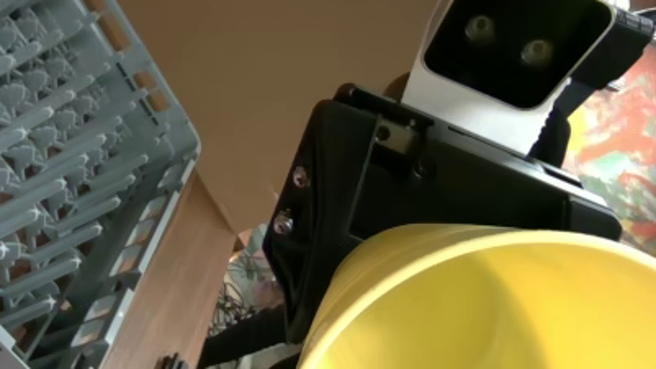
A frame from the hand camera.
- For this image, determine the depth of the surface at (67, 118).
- 59 cm
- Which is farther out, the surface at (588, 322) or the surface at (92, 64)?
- the surface at (92, 64)
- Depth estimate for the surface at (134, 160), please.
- 63 cm
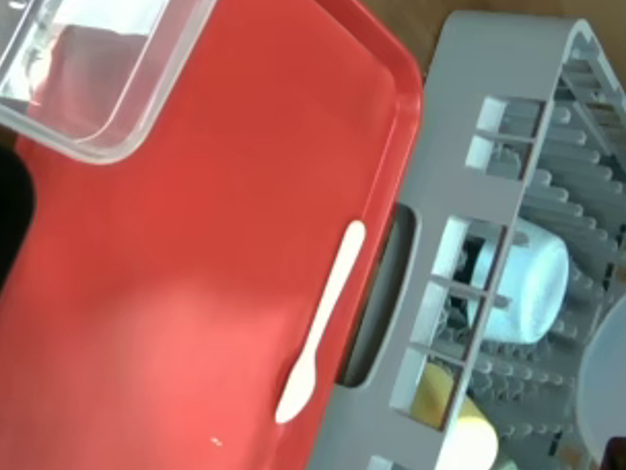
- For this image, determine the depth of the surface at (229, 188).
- 40 cm
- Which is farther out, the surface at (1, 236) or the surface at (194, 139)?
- the surface at (194, 139)
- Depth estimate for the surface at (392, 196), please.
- 51 cm
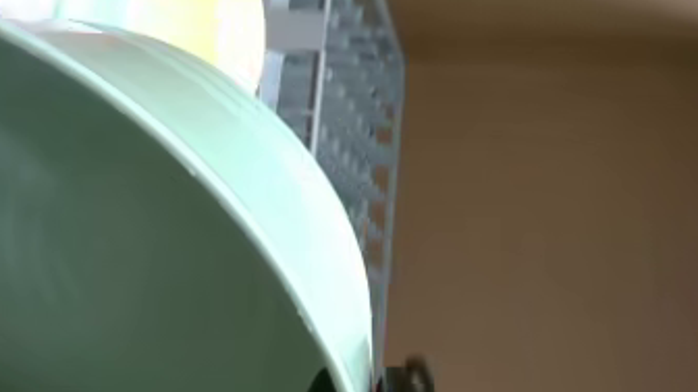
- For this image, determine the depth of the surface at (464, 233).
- 103 cm
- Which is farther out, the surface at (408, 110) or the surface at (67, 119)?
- the surface at (408, 110)
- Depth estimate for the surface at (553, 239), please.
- 101 cm
